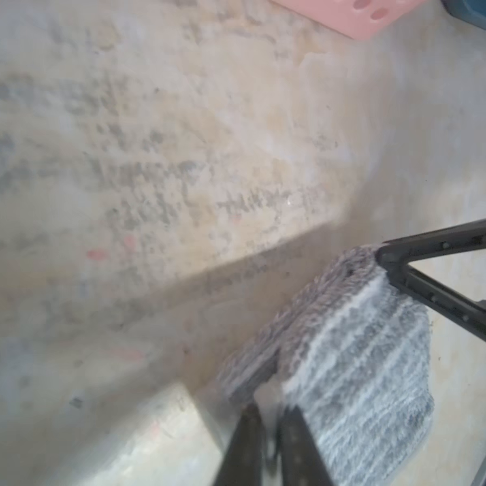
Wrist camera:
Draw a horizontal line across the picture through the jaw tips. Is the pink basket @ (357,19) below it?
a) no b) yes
a
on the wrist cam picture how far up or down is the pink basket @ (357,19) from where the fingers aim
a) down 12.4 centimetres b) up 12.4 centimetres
b
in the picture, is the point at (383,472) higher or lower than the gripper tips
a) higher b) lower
b
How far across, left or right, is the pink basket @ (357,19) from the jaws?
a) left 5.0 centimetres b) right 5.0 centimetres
b
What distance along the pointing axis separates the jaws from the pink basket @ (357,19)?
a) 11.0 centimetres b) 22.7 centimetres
a
